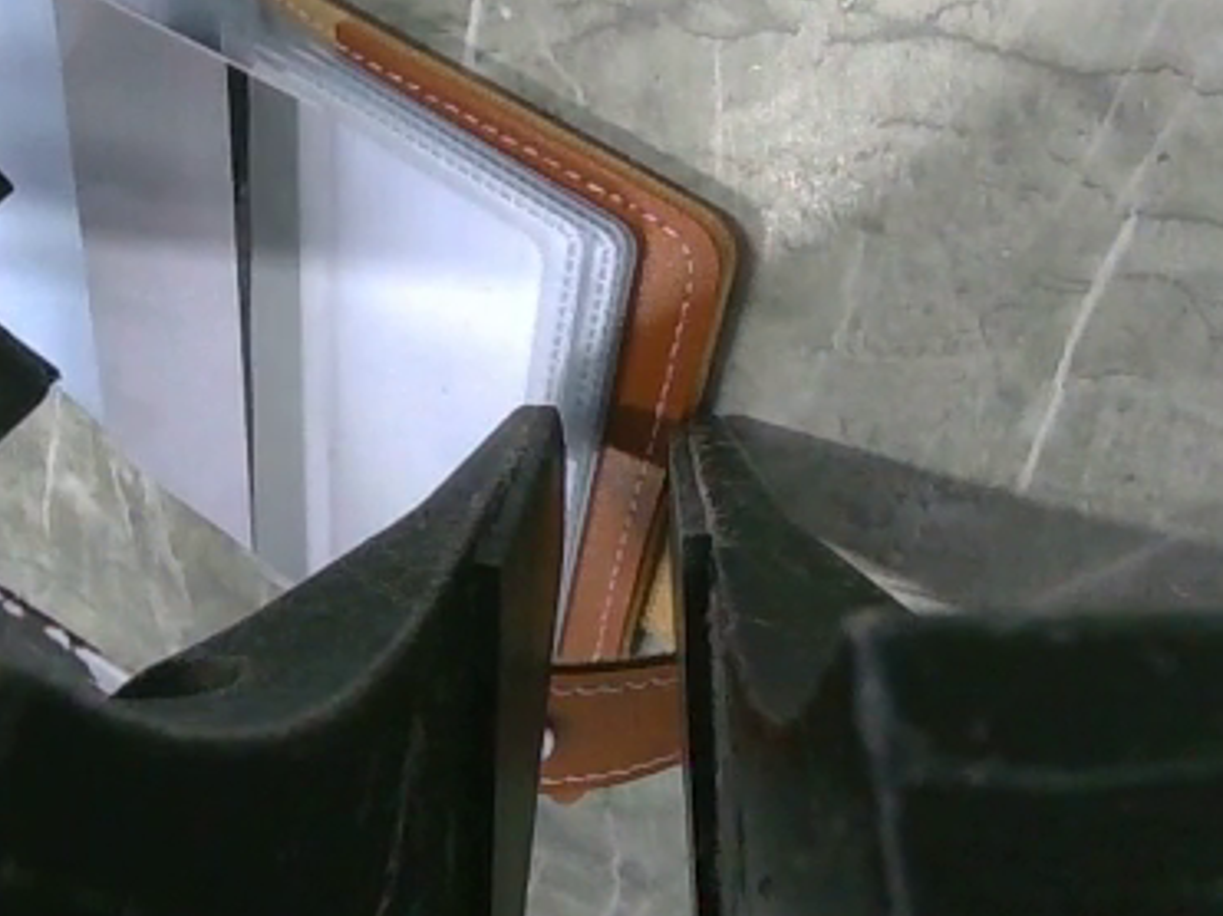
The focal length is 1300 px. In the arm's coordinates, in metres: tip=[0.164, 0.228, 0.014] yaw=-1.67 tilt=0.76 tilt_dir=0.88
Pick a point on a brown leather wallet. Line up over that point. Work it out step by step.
Brown leather wallet: at (618, 700)
Going straight down, the gripper lands at: (640, 423)
Gap right in the picture ~ -0.001 m
Gap up in the picture ~ -0.041 m
Picture right, in the arm's axes = (cos(yaw), sin(yaw)) = (cos(-1.67), sin(-1.67)) = (-0.099, -0.995)
Picture up, in the arm's axes = (-sin(yaw), cos(yaw)) = (0.995, -0.099)
Move = gap right * picture right + gap up * picture up = -0.001 * (-0.099, -0.995) + (-0.041) * (0.995, -0.099) = (-0.041, 0.005) m
New position = tip + move = (0.164, 0.228) + (-0.041, 0.005) = (0.123, 0.233) m
Length of the move = sqrt((-0.041)**2 + 0.005**2) = 0.041 m
Lined up to begin with (within 0.02 m)? 0.041 >= 0.02, so no
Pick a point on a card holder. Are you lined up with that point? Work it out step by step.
Card holder: at (637, 261)
Going straight down, the gripper lands at: (640, 423)
Gap right in the picture ~ 0.000 m
Gap up in the picture ~ 0.021 m
Picture right, in the arm's axes = (cos(yaw), sin(yaw)) = (cos(-1.67), sin(-1.67)) = (-0.099, -0.995)
Picture up, in the arm's axes = (-sin(yaw), cos(yaw)) = (0.995, -0.099)
Move = gap right * picture right + gap up * picture up = 0.000 * (-0.099, -0.995) + 0.021 * (0.995, -0.099) = (0.021, -0.002) m
New position = tip + move = (0.164, 0.228) + (0.021, -0.002) = (0.185, 0.226) m
Length of the move = sqrt(0.021**2 + (-0.002)**2) = 0.021 m
Lined up (within 0.02 m)? 0.021 >= 0.02, so no
